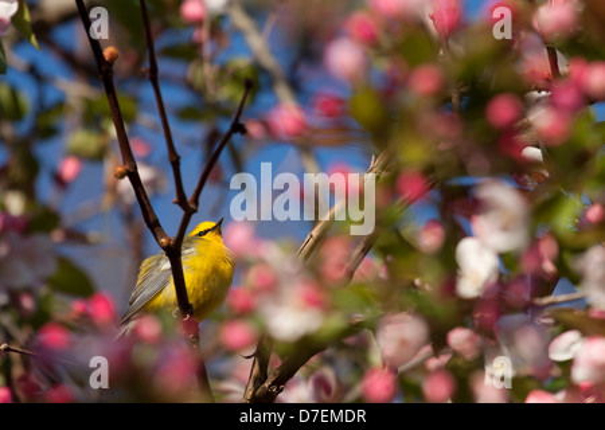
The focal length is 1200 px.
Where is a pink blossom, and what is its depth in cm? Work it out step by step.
Pixel: (401, 337)
Edges: (382, 360), (418, 316)
Size in the image = √((418 - 382)² + (360 - 316)²) = 57 px
Physical size ≈ 3.3 cm
Depth = focal length × physical size / size in the image = 1200 × 3.3 / 57 = 69.5 cm
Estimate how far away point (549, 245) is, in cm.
67.4
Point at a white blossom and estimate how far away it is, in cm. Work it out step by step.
Pixel: (502, 218)
Edges: (492, 180), (510, 250)
Size in the image = √((510 - 492)² + (250 - 180)²) = 72 px
Physical size ≈ 3.9 cm
Depth = focal length × physical size / size in the image = 1200 × 3.9 / 72 = 65.0 cm
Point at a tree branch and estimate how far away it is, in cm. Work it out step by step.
Pixel: (211, 164)
Edges: (175, 245), (252, 83)
Size in the image = √((252 - 175)² + (245 - 83)²) = 179 px
Physical size ≈ 10.5 cm
Depth = focal length × physical size / size in the image = 1200 × 10.5 / 179 = 70.4 cm
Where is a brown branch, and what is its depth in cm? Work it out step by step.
Pixel: (297, 359)
Edges: (254, 402), (383, 152)
Size in the image = √((383 - 254)² + (402 - 152)²) = 281 px
Physical size ≈ 18.4 cm
Depth = focal length × physical size / size in the image = 1200 × 18.4 / 281 = 78.6 cm
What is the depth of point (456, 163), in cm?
63.7
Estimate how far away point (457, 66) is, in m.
0.662
